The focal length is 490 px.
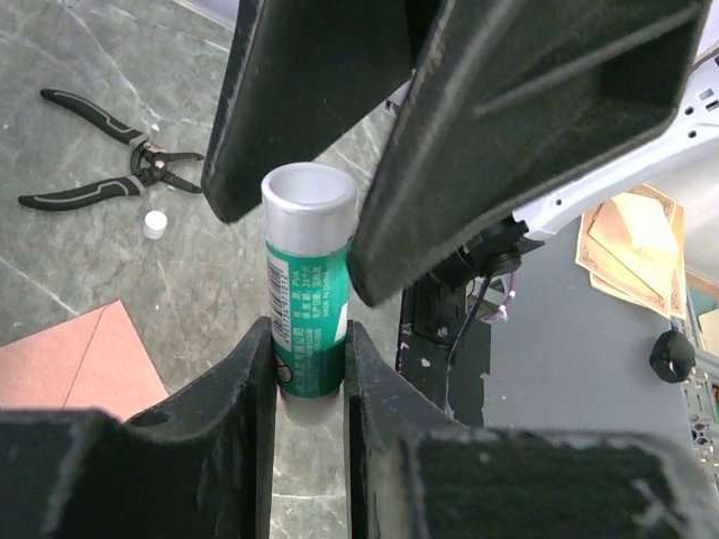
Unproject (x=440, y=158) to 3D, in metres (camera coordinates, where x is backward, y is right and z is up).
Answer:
(-0.078, 0.013, 0.018)

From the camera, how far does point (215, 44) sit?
1.948ft

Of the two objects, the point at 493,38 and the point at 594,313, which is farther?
the point at 594,313

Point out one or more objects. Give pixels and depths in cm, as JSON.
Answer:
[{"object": "green glue stick", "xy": [309, 292], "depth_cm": 10.5}]

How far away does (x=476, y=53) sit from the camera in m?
0.073

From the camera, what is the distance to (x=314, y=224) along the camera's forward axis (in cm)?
9.5

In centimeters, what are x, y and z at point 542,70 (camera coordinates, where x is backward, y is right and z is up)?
(-8.7, 3.2, 3.5)

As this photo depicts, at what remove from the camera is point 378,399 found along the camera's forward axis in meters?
0.087

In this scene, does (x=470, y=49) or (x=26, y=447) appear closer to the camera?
(x=26, y=447)

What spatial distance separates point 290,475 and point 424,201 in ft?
1.332

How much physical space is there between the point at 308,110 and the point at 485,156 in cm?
5.0

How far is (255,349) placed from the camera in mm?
114

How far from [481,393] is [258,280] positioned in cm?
28.7

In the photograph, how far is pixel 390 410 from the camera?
0.081 meters

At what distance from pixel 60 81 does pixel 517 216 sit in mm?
477

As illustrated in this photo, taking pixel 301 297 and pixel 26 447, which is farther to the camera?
pixel 301 297

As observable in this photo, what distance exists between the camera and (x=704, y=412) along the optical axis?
0.766 m

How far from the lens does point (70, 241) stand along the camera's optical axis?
0.416 m
